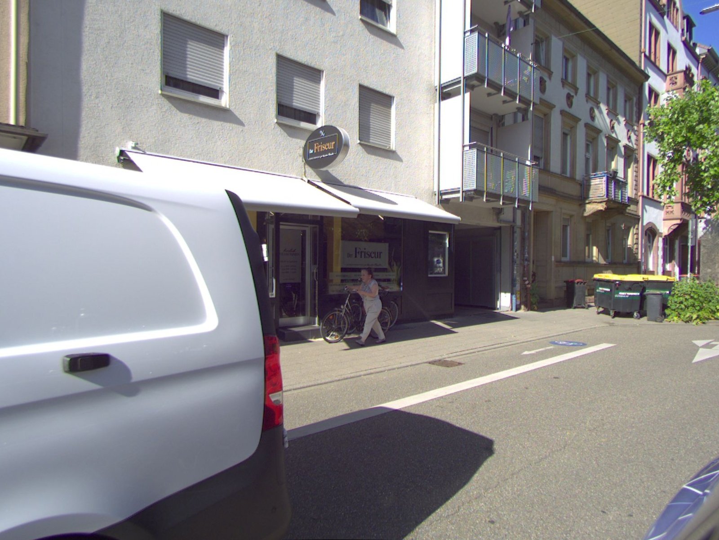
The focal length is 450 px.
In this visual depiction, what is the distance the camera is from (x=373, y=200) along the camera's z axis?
8897 millimetres

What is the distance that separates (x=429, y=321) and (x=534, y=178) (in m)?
5.16

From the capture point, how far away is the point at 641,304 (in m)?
14.5

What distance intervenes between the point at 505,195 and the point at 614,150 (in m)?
12.6

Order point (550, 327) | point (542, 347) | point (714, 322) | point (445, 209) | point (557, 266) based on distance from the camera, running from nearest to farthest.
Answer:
point (542, 347), point (445, 209), point (550, 327), point (714, 322), point (557, 266)

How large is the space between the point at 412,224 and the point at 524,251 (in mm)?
5849

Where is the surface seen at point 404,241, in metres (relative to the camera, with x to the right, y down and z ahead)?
(1.18, -0.69, 11.41)

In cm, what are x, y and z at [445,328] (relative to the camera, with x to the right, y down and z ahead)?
(209, 135, 1081)

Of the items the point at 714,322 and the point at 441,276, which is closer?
the point at 441,276

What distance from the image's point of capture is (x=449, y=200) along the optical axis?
12.3m

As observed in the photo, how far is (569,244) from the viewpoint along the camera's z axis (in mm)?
18510

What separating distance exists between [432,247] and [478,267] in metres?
4.26

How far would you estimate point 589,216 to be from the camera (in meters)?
19.4

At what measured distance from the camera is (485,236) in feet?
51.2

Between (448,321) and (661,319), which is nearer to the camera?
(448,321)

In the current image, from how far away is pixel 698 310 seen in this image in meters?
14.3

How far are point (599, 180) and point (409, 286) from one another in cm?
1128

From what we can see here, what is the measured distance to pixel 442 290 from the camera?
1244 cm

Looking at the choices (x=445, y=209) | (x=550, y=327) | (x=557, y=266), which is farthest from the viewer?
(x=557, y=266)

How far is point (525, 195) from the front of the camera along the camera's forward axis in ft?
41.9

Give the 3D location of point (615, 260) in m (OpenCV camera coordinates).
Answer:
(11.94, -0.42, 21.25)

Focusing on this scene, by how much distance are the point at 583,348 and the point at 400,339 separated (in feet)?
11.5

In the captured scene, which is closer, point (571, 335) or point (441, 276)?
point (571, 335)
